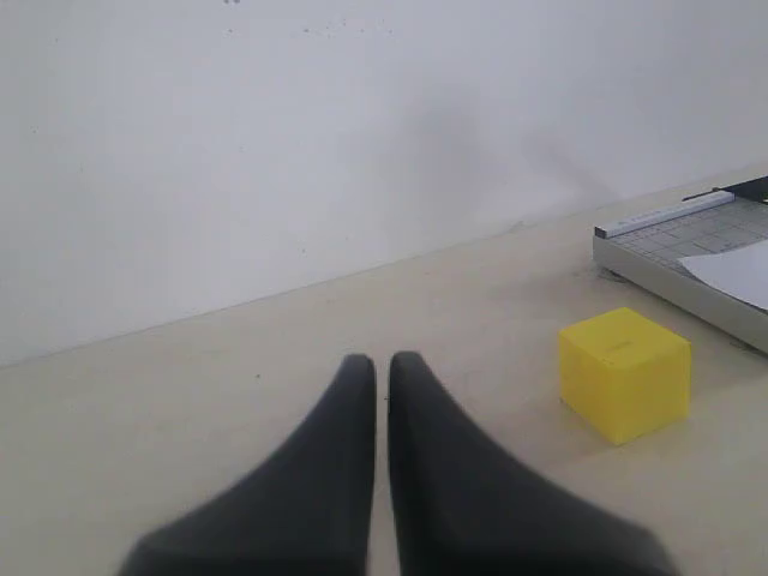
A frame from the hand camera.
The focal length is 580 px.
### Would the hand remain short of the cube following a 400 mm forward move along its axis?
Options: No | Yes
No

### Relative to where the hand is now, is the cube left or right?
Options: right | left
right

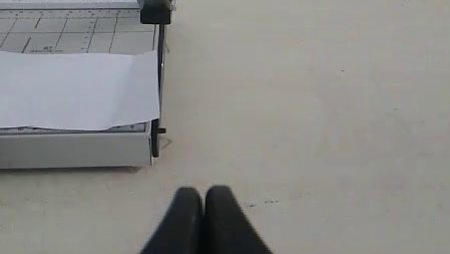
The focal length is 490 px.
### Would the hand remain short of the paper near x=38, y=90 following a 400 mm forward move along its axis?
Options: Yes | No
No

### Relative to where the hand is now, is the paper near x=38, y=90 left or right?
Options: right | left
left

